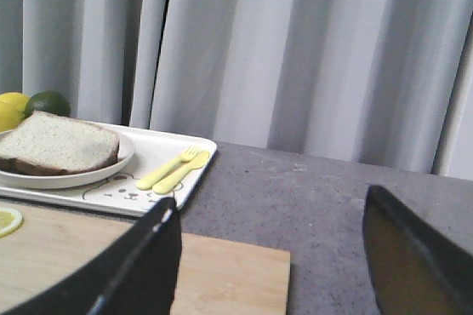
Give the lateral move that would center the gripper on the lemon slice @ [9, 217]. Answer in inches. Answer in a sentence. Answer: The side offset from the fingertips to the lemon slice @ [9, 217] works out to 10.4 inches left.
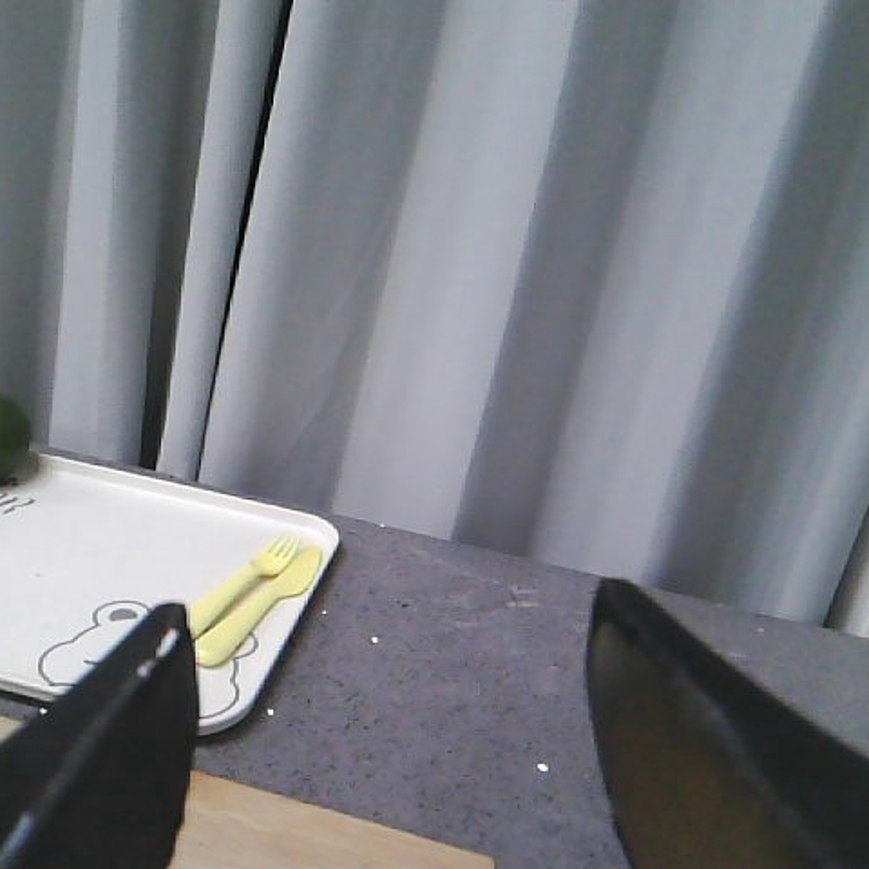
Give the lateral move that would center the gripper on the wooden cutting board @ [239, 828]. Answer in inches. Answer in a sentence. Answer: The side offset from the fingertips to the wooden cutting board works out to 2.7 inches left.
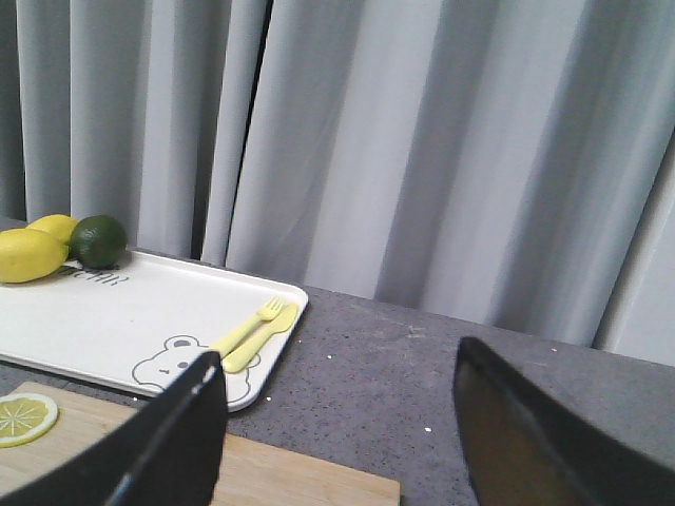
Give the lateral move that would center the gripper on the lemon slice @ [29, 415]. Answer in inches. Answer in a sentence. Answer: The side offset from the fingertips to the lemon slice @ [29, 415] works out to 9.4 inches left.
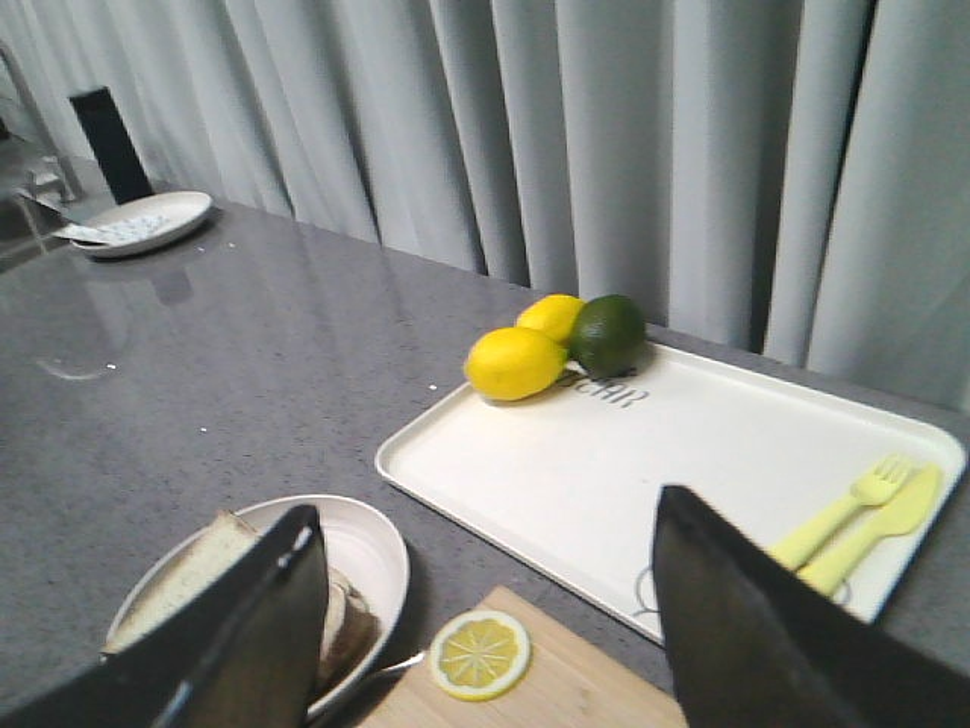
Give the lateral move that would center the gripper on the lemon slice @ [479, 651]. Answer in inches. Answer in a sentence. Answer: The side offset from the fingertips to the lemon slice @ [479, 651] works out to 0.2 inches left.
